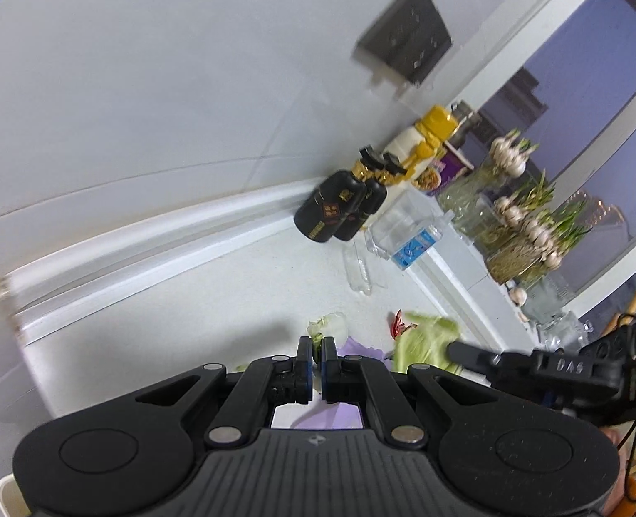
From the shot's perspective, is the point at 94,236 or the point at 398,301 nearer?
the point at 94,236

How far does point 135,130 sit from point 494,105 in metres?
0.628

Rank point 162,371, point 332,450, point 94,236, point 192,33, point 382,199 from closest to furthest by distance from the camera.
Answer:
1. point 332,450
2. point 192,33
3. point 94,236
4. point 162,371
5. point 382,199

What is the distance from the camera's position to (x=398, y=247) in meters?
0.516

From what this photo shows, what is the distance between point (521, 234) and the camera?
0.473 metres

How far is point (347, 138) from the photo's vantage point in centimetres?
38.6

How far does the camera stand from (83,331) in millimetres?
188

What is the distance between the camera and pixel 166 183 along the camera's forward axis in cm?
21.1

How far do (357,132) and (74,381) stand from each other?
416 mm

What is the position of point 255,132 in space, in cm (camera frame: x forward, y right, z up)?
(24.3, -5.3, 10.8)

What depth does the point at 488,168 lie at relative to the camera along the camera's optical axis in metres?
0.477

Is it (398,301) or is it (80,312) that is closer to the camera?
(80,312)

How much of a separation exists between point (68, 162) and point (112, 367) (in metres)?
0.154

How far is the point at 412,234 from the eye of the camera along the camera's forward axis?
495 millimetres

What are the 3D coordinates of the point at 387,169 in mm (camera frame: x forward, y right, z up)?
(412, 98, 126)

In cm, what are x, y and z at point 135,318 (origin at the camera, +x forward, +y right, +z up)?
(22.5, -15.5, -5.0)

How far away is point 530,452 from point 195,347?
0.253 meters

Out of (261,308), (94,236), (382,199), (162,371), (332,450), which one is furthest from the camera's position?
(382,199)

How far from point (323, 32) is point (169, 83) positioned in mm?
122

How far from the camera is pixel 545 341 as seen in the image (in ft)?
1.633

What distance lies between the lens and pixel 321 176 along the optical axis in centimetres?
43.1

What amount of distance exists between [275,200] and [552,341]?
2.039ft

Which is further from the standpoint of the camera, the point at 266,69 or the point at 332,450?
the point at 266,69
